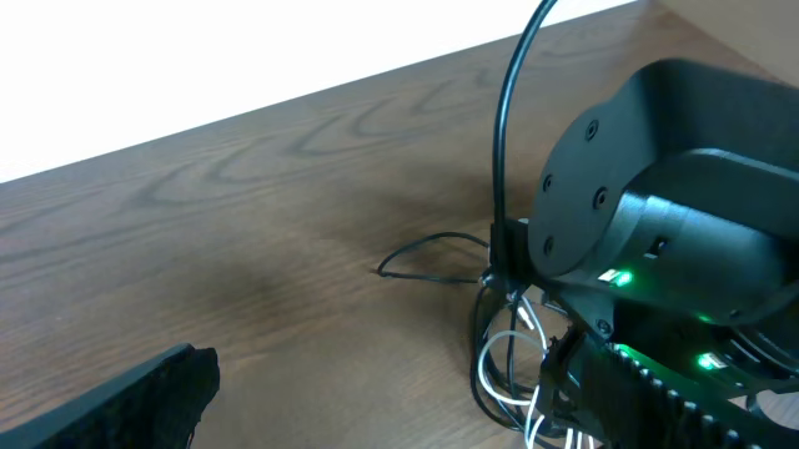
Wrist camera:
(1) How much space is there between your fingertips and the paler brown board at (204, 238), in mm? A rough figure will do.
Solution: Around 447 millimeters, I'd say.
